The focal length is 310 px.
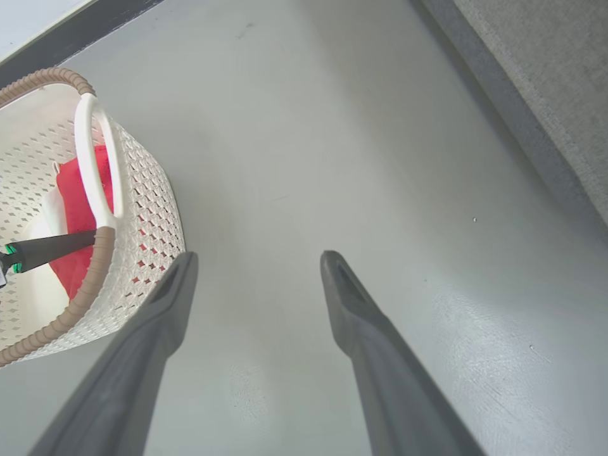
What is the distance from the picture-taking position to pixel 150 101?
40.3 cm

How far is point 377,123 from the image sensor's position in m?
0.33

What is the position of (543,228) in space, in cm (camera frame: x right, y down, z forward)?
(20.6, 0.1, 28.2)

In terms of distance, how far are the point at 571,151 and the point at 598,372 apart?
193mm

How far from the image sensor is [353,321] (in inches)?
3.13

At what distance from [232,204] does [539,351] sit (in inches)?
12.38

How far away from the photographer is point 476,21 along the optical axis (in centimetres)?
21.3

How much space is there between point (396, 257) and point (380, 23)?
0.26m

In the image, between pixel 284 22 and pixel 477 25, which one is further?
pixel 284 22

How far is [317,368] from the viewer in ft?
0.94

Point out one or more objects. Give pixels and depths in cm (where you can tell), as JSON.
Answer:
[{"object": "red cloth", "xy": [83, 215]}, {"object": "dark baseboard", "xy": [55, 44], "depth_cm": 43.6}, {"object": "basket", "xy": [143, 209], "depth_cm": 25.0}]

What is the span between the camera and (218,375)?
29.9 centimetres

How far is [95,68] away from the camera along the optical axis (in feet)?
1.45

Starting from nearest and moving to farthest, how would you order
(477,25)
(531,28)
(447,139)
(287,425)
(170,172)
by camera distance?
(531,28)
(477,25)
(287,425)
(447,139)
(170,172)

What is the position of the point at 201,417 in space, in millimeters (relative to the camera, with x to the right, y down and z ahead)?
(-105, 195, 291)

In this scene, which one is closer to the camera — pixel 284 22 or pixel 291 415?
pixel 291 415

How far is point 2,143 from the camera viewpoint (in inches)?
11.15

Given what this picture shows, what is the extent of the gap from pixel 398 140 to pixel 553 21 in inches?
6.58
